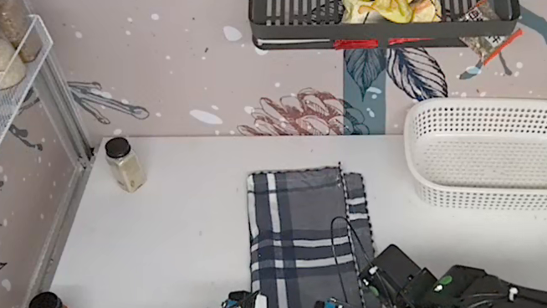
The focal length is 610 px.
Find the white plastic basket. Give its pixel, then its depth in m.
(459, 154), 1.210 m
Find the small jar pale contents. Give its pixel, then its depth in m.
(128, 173), 1.130 m
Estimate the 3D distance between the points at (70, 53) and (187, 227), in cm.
38.6
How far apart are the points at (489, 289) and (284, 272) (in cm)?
46.0
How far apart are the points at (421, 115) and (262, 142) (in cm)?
33.1
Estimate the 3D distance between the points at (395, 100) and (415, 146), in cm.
10.0
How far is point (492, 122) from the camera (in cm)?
122.9
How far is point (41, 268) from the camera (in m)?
1.122
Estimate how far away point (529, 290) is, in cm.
61.5
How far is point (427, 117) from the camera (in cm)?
121.3
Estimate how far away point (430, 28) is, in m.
0.907
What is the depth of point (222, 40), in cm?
110.9
